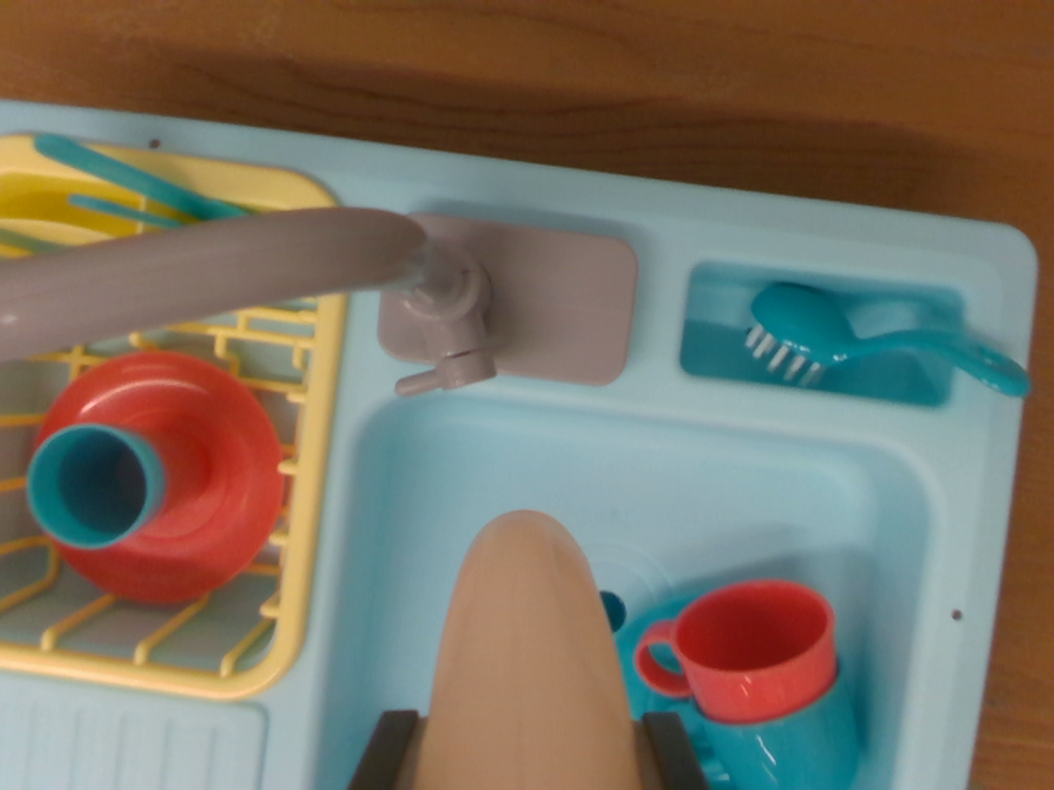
Edge to edge, the red cup near (751, 642) spans 5.3 centimetres.
Straight-line distance, the yellow dish rack near (224, 645) to the red cup near (751, 642): 19.7 centimetres.
The z-distance from the camera to the red cup near (751, 642) is 38.4 centimetres.
The real-world length of the red cup near (751, 642) comes to approximately 7.8 centimetres.
